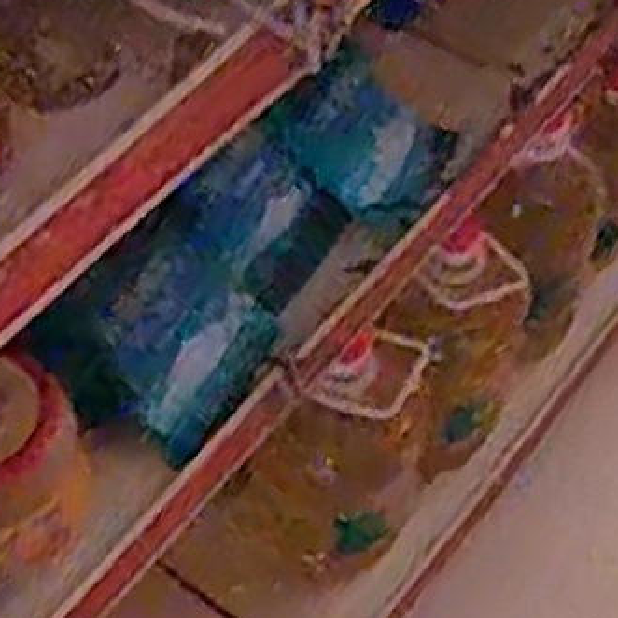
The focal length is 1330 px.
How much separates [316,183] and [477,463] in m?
0.507

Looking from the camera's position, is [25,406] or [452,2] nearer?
[25,406]

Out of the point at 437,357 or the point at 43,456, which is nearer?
the point at 43,456

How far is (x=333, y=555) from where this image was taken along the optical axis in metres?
1.339

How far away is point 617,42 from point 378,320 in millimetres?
472

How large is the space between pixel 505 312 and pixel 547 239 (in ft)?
0.259

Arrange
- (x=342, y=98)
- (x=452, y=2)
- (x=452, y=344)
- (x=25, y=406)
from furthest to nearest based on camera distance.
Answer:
(x=452, y=344)
(x=452, y=2)
(x=342, y=98)
(x=25, y=406)

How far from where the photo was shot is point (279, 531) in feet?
4.357

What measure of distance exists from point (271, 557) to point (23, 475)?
642mm

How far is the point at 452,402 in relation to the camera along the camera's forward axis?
1.282 meters

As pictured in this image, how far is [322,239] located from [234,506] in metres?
0.472

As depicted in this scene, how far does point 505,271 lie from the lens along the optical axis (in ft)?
3.973

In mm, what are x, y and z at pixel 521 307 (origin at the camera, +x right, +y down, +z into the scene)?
(199, -2, 1238)

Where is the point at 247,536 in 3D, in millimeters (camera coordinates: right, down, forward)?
(-61, 227, 1326)

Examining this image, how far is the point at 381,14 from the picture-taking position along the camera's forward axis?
1.079 m

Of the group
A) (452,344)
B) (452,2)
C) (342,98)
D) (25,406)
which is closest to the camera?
(25,406)

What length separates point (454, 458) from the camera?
131.1 cm

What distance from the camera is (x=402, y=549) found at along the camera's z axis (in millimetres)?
1345

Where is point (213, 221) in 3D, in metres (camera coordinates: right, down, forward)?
(-0.065, -0.060, 0.910)

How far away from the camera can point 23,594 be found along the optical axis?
731mm

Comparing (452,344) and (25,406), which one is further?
(452,344)

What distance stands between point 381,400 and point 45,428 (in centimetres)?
50.0

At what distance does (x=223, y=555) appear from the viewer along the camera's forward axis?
1326 mm
